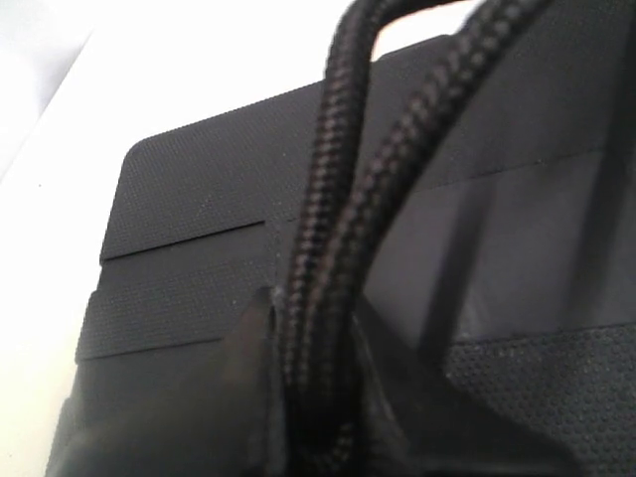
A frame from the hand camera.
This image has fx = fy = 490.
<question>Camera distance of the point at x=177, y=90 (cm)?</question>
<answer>The camera is 32.7 centimetres from the point at x=177, y=90.</answer>
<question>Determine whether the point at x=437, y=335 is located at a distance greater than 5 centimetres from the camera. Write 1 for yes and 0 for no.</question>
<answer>1</answer>
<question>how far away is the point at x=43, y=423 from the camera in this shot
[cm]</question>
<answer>It's 24.8 centimetres away.</answer>
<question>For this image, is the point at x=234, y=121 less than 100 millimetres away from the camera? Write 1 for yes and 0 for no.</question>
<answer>0</answer>
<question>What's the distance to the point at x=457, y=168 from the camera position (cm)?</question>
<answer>Its depth is about 12.6 centimetres.</answer>
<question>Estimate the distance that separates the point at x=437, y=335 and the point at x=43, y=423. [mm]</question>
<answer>~228 millimetres</answer>
